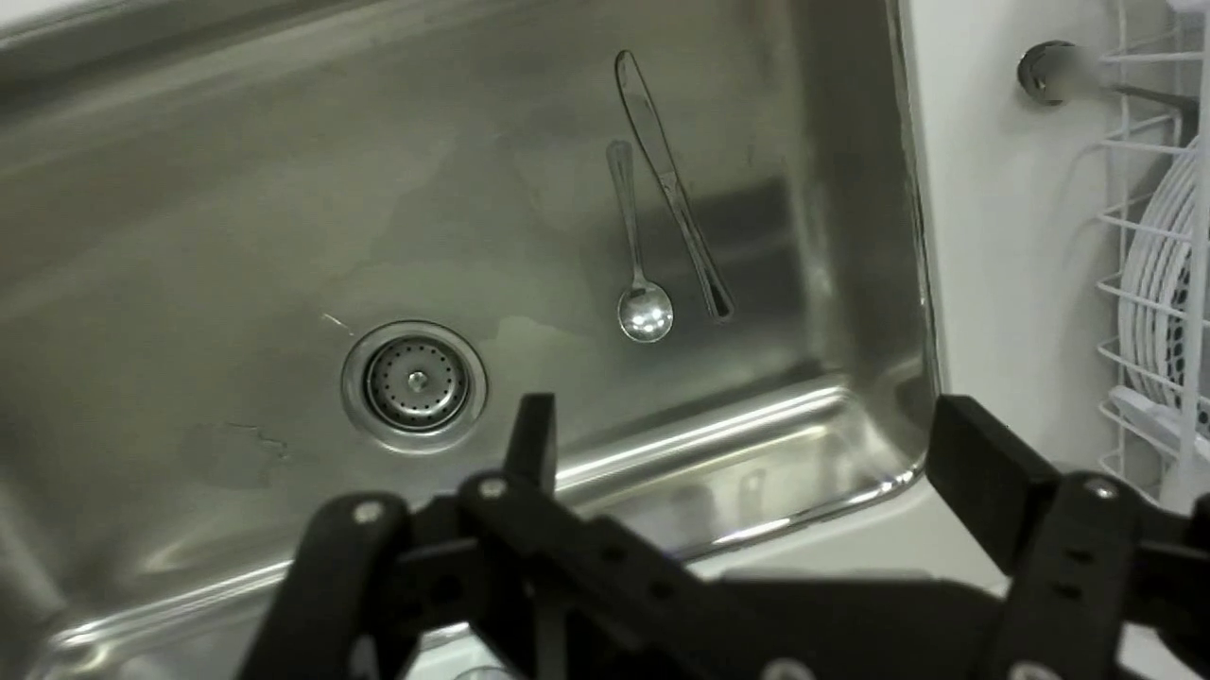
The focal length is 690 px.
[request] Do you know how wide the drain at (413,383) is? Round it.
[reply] 0.11 meters.
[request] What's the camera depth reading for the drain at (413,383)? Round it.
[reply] 0.55 meters.
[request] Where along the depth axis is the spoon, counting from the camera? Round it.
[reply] 0.55 meters.
